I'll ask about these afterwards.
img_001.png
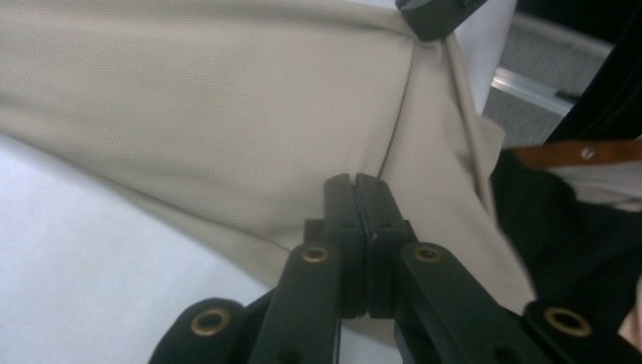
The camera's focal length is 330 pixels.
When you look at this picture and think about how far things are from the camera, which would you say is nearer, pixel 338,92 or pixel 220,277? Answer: pixel 220,277
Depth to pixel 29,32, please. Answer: 127 mm
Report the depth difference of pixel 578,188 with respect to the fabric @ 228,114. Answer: 194 mm
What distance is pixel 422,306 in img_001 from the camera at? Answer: 59 mm
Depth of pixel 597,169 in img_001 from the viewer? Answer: 319 mm
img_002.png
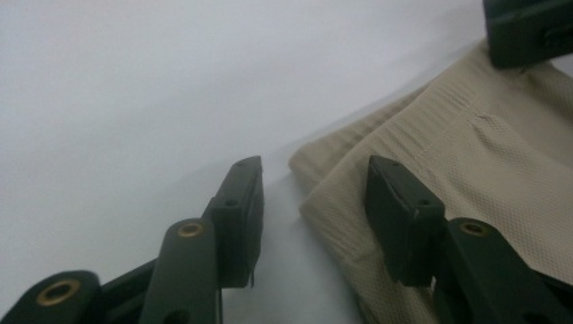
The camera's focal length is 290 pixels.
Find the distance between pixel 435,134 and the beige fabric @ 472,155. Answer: 16 mm
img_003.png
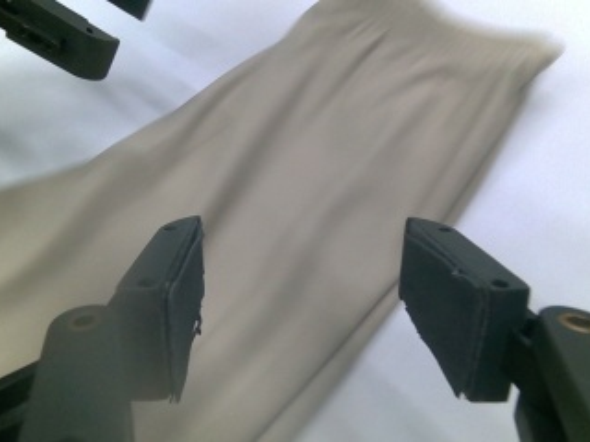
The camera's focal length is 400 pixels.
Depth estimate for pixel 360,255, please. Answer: 172 mm
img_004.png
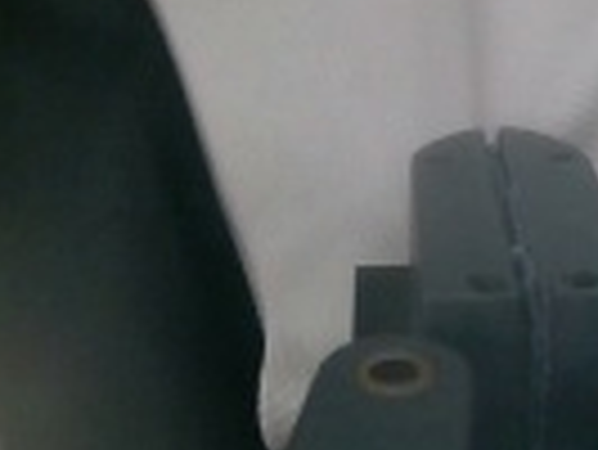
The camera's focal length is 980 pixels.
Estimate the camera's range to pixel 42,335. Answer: 201 mm
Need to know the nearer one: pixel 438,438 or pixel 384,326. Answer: pixel 438,438
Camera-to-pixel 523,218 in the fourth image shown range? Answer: 84 mm
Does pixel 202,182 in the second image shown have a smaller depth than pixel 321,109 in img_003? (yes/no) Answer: yes
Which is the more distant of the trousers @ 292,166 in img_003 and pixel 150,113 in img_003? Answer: pixel 150,113 in img_003
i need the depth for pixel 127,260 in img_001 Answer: 101 mm
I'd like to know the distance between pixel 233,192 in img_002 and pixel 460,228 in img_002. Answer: 54 mm
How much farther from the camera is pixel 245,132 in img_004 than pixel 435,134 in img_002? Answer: 25 mm
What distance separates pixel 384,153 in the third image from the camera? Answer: 203 mm
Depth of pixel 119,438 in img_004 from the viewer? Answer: 185 mm
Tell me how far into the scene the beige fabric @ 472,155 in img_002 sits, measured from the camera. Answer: 115 mm
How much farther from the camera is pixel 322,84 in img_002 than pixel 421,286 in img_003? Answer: 61 mm
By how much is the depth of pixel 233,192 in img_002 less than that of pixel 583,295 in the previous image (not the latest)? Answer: 81 mm
